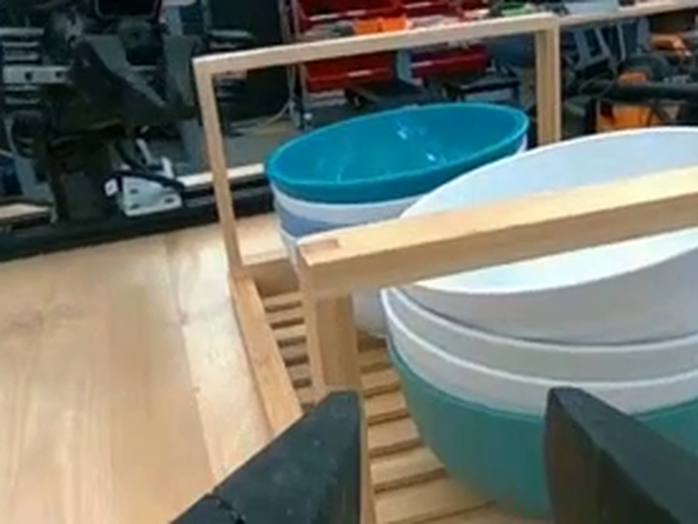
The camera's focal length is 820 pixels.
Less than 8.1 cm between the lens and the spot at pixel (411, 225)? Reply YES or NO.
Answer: NO
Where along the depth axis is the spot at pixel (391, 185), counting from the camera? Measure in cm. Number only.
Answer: 40.6
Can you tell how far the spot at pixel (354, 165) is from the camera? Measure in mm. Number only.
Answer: 514
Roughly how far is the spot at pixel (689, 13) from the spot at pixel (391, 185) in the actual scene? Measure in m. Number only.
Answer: 3.462
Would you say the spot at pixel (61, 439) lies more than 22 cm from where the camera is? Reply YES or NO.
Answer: YES
